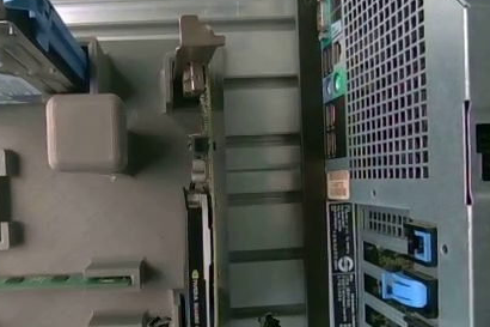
The grey block seen at [85, 131] width, in cm?
Answer:
3.0 centimetres
What is the Euclidean distance between the gpu seen at [202, 265] and the tray seen at [136, 218], in cm?
Answer:
8.9 centimetres
Compare the depth of the tray seen at [136, 218] and the grey block seen at [85, 131]; which is closer to the camera?
Answer:
the grey block
Guess how far the gpu seen at [202, 265] is from the lens. Give it in cm.
Answer:
24.6 centimetres
